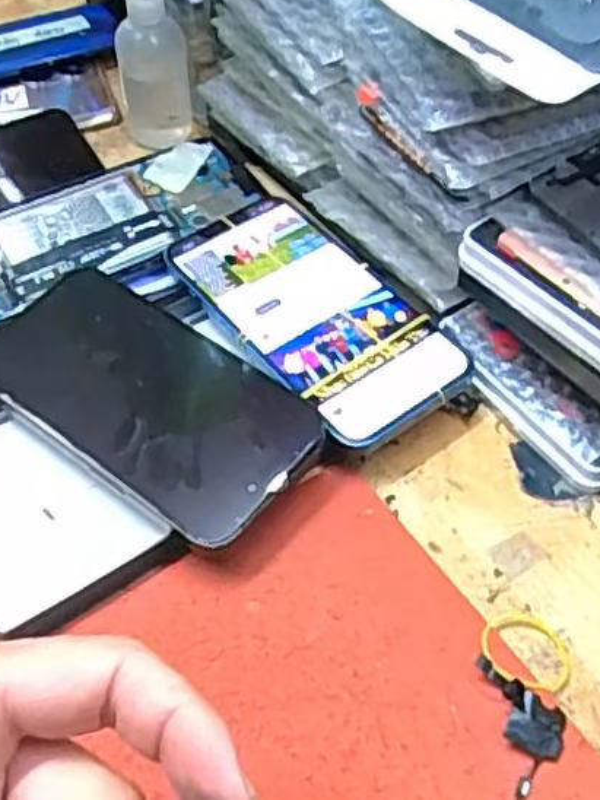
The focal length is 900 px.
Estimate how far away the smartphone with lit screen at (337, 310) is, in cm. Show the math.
Edges: (218, 221), (418, 418)
Actual size ≈ 12.3 cm
Size in pixels = √((418 - 218)² + (418 - 221)²) = 281 px
Depth = focal length × actual size / size in pixels = 900 × 12.3 / 281 = 39.4 cm
